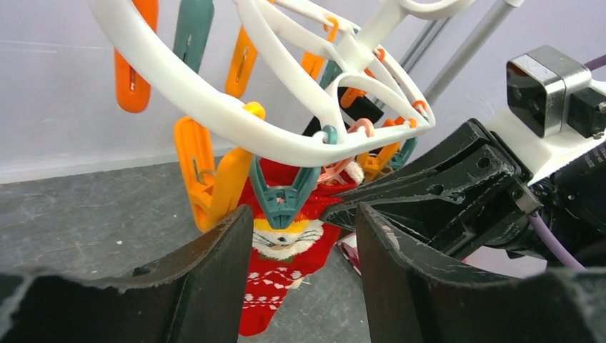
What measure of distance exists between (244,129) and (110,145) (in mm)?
576

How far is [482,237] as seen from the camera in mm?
208

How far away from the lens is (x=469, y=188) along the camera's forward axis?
19.4 centimetres

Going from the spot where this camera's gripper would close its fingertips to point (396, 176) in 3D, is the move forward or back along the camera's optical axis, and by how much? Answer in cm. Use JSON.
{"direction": "forward", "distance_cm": 7.6}

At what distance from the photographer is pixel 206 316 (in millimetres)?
79

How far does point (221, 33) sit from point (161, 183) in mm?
304

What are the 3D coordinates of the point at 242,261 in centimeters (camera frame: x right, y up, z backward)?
(-2.6, -3.5, -12.1)

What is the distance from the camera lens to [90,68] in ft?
1.46

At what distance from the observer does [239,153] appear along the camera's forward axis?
0.12 meters

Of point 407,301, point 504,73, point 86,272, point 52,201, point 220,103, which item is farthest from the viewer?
point 504,73

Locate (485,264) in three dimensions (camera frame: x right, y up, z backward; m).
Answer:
(0.411, -0.214, -0.710)

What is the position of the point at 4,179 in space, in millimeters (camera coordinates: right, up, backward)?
(-489, -10, -494)

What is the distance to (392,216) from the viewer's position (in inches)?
8.98

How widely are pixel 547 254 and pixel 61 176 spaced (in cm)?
68.5

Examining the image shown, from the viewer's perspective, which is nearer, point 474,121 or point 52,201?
point 474,121

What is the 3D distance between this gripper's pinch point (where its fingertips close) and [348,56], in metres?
0.11

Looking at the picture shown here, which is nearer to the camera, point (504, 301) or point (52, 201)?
point (504, 301)

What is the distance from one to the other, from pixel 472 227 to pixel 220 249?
0.616ft

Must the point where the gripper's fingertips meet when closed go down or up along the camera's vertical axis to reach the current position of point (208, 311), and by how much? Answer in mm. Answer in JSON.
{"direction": "down", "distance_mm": 18}

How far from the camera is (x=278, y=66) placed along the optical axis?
14.6cm

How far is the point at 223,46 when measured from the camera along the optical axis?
0.52 metres

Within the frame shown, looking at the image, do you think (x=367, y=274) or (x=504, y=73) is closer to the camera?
(x=367, y=274)

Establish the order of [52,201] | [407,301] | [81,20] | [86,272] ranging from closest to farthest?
[407,301] < [81,20] < [86,272] < [52,201]

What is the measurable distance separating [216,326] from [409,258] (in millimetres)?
58

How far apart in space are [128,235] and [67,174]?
0.523 ft

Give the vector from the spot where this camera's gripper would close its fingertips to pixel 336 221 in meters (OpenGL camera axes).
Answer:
(0.023, -0.018, -0.080)

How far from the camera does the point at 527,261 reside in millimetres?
642
